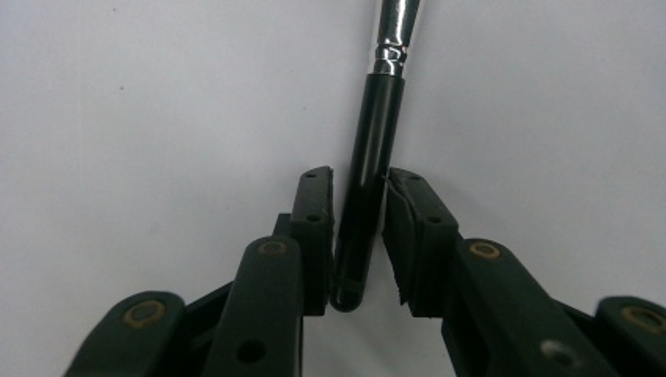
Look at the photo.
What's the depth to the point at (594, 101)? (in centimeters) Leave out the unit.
10.8
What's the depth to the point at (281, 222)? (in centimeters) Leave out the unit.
8.5
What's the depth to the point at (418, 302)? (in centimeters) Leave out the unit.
7.5
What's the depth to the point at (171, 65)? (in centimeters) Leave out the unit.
11.3
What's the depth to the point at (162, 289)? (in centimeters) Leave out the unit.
12.1
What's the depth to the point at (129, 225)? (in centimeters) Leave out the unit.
11.9
